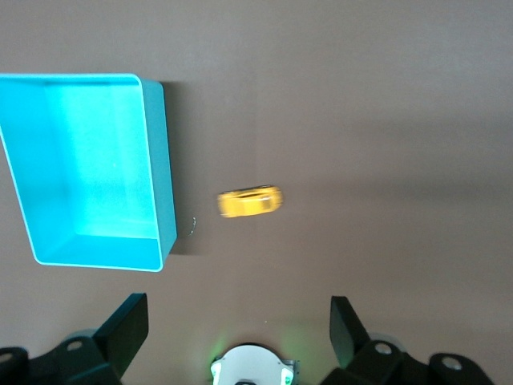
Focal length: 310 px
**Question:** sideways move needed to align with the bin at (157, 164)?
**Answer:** Left: 0.157 meters.

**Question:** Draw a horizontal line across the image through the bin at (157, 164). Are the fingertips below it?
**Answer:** Yes.

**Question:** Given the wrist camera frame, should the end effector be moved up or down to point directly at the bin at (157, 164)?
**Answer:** Up.

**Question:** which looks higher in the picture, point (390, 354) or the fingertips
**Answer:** The fingertips.

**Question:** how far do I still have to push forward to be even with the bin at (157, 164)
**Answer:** 0.352 meters.

